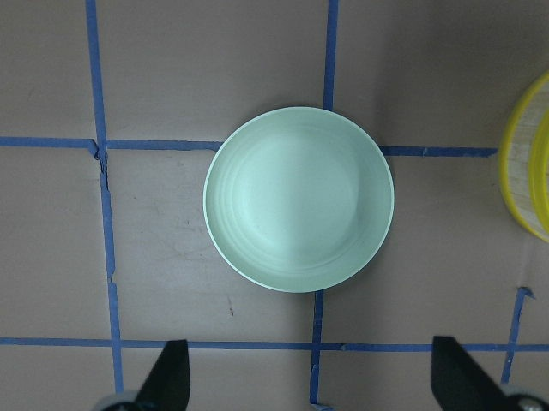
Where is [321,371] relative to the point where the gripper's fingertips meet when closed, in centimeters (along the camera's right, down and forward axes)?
(4.3, 14.7, 33.5)

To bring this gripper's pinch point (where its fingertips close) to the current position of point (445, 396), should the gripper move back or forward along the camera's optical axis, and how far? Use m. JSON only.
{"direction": "back", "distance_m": 0.024}

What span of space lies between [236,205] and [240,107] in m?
0.105

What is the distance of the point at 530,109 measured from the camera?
40.6 cm

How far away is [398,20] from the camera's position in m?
0.402

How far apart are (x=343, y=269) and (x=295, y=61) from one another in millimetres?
231

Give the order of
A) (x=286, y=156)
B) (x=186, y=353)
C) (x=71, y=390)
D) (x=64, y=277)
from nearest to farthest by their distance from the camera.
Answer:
(x=186, y=353), (x=286, y=156), (x=64, y=277), (x=71, y=390)

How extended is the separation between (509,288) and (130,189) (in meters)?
0.455

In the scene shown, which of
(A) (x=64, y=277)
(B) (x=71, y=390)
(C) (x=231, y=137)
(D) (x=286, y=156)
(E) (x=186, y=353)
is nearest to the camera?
(E) (x=186, y=353)

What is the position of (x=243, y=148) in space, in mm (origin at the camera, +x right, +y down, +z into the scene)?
(-35, -61, 411)

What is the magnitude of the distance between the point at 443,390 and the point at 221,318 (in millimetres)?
368

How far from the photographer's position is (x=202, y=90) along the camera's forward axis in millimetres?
418

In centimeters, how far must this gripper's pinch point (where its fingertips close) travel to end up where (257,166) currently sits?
28.7

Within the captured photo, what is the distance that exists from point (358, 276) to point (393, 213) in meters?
0.084

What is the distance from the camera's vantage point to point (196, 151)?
43.3cm

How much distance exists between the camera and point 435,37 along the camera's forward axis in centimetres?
40.6

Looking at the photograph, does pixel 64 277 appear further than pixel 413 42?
Yes

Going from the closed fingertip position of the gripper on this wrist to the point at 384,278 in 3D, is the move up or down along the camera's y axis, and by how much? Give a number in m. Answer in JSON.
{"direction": "down", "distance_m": 0.027}

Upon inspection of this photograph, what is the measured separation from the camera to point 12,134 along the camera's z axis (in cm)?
42.5

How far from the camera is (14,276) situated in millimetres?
463

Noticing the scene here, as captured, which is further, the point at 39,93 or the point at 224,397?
the point at 224,397

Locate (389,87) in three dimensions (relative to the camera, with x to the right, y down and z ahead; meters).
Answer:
(0.118, -0.126, 0.418)

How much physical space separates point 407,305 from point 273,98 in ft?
0.942

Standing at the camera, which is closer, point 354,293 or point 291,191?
point 291,191

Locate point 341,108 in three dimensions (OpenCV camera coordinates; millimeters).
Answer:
(69, -105, 423)

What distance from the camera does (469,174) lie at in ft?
1.442

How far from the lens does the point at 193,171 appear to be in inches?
17.24
